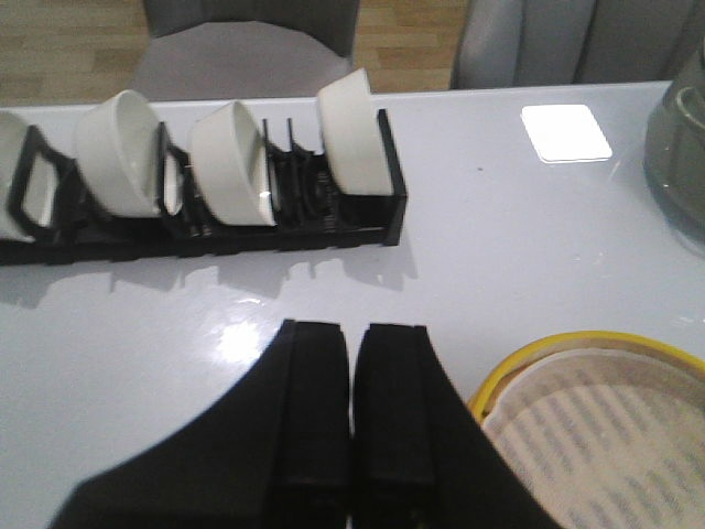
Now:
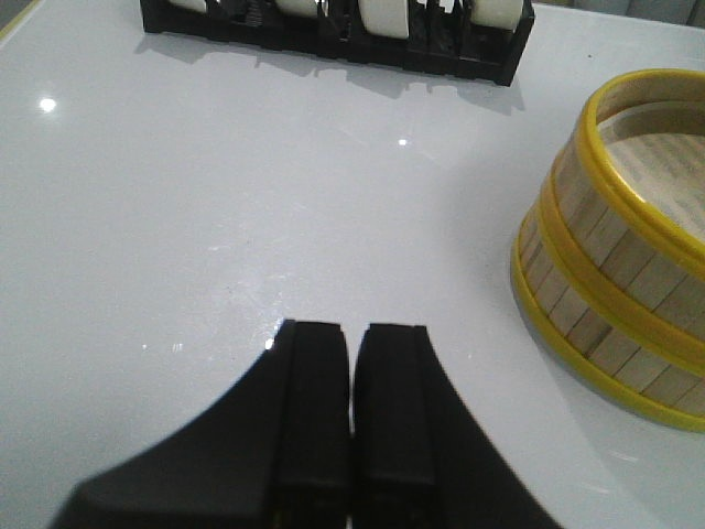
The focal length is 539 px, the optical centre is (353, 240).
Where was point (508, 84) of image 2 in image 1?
[396, 243]
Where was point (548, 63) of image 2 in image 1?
[437, 190]
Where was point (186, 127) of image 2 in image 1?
[34, 427]
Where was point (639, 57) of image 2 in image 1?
[532, 153]
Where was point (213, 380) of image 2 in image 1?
out of view
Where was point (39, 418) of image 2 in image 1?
out of view
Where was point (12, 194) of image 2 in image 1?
out of view
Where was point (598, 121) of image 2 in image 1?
hidden
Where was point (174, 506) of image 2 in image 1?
on the gripper
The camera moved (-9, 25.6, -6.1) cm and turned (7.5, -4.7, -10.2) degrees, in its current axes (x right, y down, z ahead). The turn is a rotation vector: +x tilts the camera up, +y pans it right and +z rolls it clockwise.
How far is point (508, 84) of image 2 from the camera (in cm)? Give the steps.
Same point in image 1: (396, 243)
Lens distortion: small
Without the rotation = (396, 243) rotated by (-7.5, 4.7, 10.2) degrees = (434, 326)
Disparity in y = 326 - 84 = 242 px
Pixels from centre = 326 - 240 = 86 px
Depth = (focal length * move down - pixels from centre * move ahead) / disparity = (539 * 25.6 - 86 * (-6.1)) / 242 = (13798.4 - (-524.6)) / 242 = 14323 / 242 = 59.2 cm
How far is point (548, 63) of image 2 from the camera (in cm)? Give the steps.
Same point in image 1: (437, 190)
Lens distortion: small
Without the rotation = (437, 190) rotated by (-7.5, 4.7, 10.2) degrees = (484, 280)
Disparity in y = 280 - 63 = 217 px
Pixels from centre = 280 - 240 = 40 px
Depth = (focal length * move down - pixels from centre * move ahead) / disparity = (539 * 25.6 - 40 * (-6.1)) / 217 = (13798.4 - (-244)) / 217 = 14042.4 / 217 = 64.7 cm
